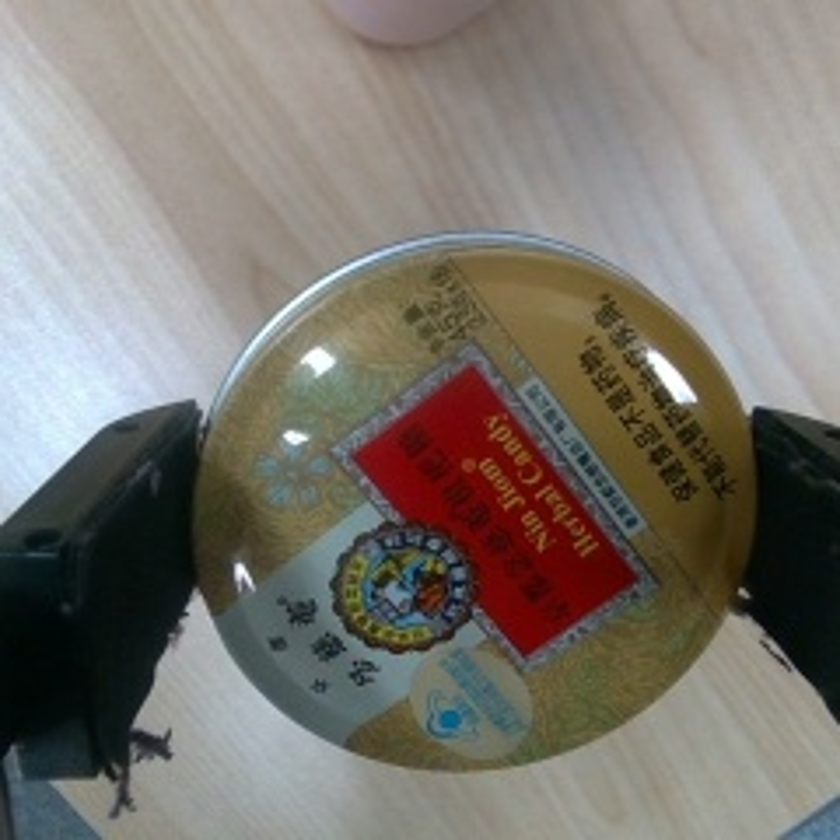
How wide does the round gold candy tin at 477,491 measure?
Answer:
6.5 cm
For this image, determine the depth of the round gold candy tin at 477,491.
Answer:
8.5 cm
